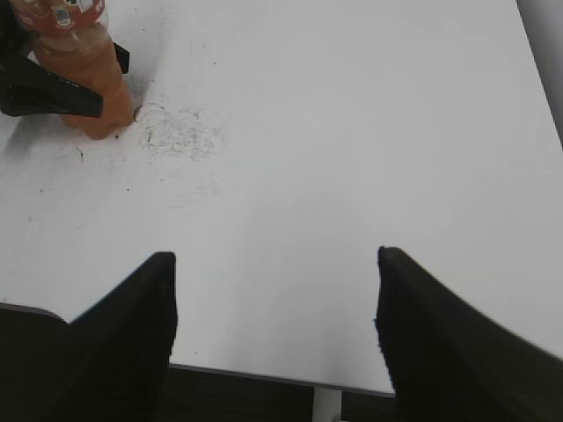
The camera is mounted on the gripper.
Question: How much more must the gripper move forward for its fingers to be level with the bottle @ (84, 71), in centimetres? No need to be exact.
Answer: 23 centimetres

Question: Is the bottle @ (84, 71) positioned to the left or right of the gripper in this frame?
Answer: left

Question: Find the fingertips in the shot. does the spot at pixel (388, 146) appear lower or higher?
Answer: higher

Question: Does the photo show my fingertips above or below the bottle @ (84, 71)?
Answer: below

